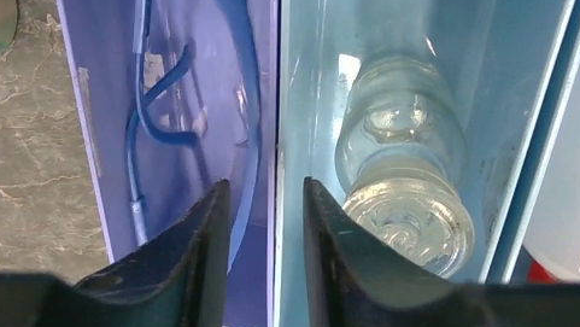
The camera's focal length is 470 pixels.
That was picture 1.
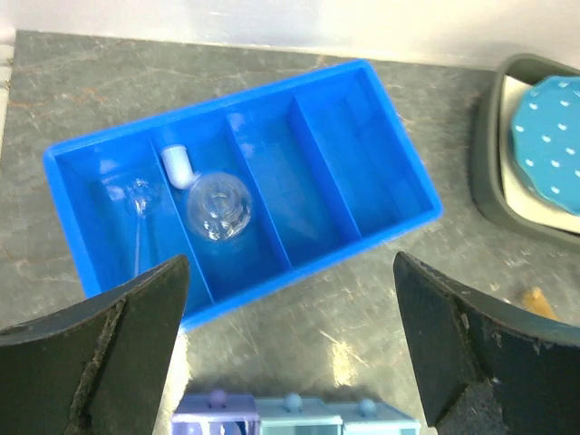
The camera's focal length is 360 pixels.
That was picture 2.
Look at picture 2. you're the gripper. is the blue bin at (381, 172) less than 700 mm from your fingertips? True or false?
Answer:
true
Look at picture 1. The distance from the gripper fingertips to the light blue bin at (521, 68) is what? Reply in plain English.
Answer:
Distance from the claw tips to the light blue bin at (521, 68) is estimated at 84 mm.
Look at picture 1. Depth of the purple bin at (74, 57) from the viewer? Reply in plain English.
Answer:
The camera depth at the purple bin at (74, 57) is 161 mm.
